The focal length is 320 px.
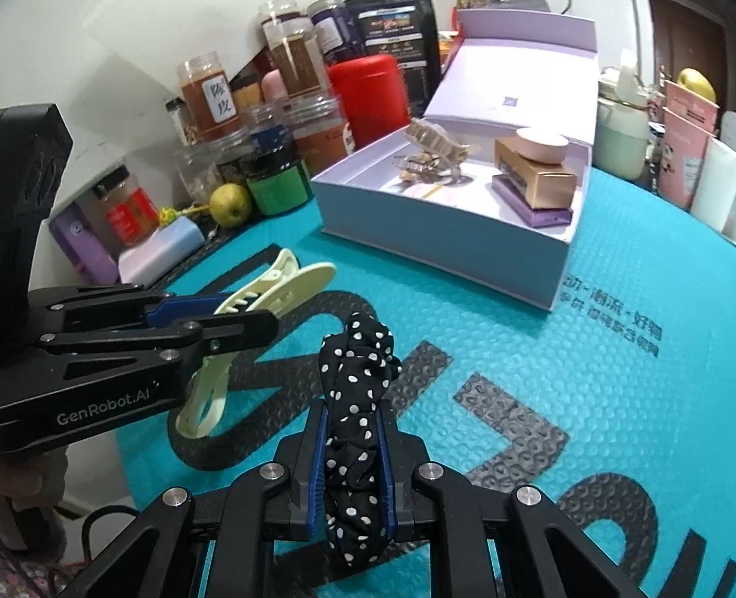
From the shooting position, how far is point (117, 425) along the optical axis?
71 mm

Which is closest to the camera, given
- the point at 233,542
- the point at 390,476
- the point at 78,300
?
the point at 233,542

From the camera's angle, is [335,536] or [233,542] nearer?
[233,542]

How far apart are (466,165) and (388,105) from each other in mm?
128

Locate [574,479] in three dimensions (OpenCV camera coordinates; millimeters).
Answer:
(109, 90, 121)

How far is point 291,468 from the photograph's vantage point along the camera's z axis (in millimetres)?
74

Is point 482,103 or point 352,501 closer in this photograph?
point 352,501

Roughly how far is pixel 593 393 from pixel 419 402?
108 millimetres

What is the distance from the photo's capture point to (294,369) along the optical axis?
20.4 centimetres

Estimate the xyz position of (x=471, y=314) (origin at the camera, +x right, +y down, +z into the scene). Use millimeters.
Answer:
(70, 10, 210)

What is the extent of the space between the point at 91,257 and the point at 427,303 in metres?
0.431

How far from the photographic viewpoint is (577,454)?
130 millimetres

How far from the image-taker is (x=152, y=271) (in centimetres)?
32.1

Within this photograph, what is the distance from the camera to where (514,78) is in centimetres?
32.8

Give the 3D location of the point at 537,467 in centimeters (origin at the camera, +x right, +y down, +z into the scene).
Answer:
(8.9, 8.4, 13.2)

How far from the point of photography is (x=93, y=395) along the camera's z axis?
0.205 feet

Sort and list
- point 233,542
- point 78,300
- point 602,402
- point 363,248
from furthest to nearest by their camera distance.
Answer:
1. point 363,248
2. point 602,402
3. point 78,300
4. point 233,542

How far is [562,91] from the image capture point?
0.291 metres

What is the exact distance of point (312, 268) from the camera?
0.158 meters

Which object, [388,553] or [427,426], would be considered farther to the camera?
[427,426]

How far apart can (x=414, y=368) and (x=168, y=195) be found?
456 mm

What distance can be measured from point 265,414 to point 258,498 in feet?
0.429

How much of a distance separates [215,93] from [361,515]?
425 mm
